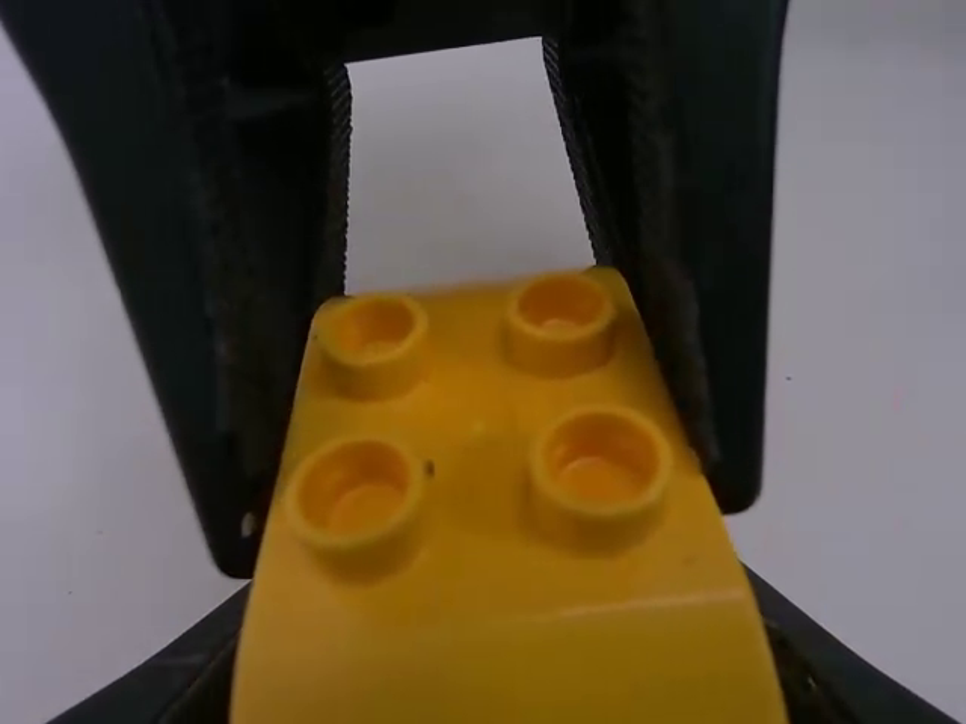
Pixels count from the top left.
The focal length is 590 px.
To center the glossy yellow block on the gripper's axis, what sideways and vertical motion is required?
Left: 0.0 centimeters, up: 4.3 centimeters.
